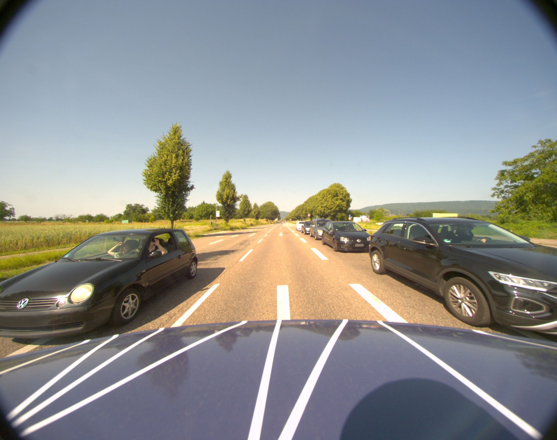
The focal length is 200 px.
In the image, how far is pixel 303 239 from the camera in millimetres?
16670

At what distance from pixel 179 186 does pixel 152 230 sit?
9.88 metres

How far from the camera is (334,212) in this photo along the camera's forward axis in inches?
2977

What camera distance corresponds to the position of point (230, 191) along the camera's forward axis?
36889 millimetres

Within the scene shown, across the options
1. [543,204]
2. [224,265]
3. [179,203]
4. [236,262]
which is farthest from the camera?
[543,204]

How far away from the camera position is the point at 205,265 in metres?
7.56

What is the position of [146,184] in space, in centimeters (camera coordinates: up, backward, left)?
(348, -1802, 1223)

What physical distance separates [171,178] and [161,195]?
2.56 meters

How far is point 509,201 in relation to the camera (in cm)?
2299

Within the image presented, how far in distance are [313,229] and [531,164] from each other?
25910 mm

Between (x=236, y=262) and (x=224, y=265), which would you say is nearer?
(x=224, y=265)

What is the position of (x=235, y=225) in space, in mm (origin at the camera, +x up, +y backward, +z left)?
(-800, -45217, 10286)

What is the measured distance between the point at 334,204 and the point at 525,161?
5471 cm

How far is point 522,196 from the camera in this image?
67.8ft

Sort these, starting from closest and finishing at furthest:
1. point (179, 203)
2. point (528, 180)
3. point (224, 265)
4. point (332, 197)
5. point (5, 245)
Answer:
point (224, 265), point (5, 245), point (179, 203), point (528, 180), point (332, 197)

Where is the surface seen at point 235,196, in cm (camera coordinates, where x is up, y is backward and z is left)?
(499, -3776, 853)

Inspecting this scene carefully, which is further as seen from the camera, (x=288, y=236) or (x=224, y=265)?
(x=288, y=236)

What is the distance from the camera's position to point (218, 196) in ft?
120

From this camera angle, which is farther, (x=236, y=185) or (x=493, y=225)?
(x=236, y=185)

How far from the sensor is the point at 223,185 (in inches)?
1497

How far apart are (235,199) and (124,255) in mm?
34959

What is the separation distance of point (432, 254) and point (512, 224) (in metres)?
29.7

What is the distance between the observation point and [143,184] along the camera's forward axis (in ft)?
59.9
